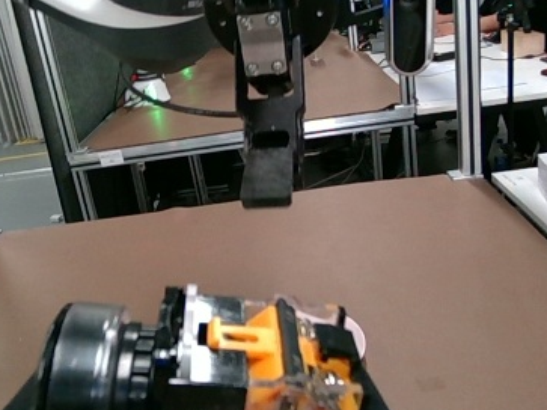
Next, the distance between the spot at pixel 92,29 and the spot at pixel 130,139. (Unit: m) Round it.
1.77 m

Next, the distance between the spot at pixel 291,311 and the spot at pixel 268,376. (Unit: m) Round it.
0.02 m

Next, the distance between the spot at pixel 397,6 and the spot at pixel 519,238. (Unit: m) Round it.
0.86 m

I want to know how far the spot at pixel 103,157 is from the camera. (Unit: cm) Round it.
204 cm

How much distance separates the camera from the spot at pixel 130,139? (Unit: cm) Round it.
213 cm

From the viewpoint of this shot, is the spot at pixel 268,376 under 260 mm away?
Yes

